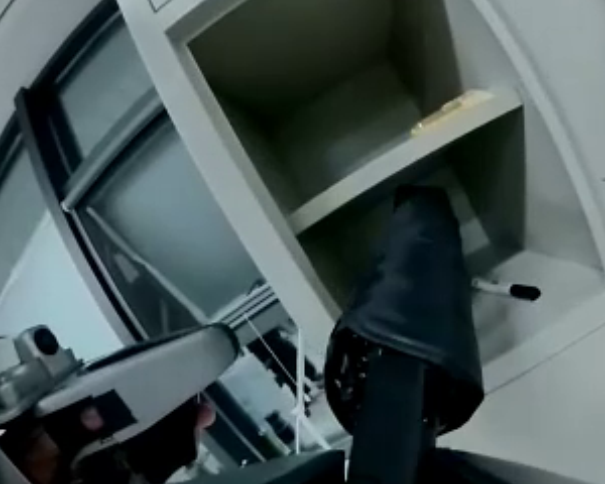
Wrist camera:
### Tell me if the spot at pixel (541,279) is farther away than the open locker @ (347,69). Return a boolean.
false

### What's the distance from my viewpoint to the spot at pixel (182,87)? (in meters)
~0.270 meters

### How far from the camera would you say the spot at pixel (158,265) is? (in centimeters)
~132.0 centimeters

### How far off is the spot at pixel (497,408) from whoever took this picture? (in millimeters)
~219 millimeters

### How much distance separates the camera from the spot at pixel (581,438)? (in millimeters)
~196 millimeters

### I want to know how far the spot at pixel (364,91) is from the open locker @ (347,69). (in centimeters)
~6.0 centimeters

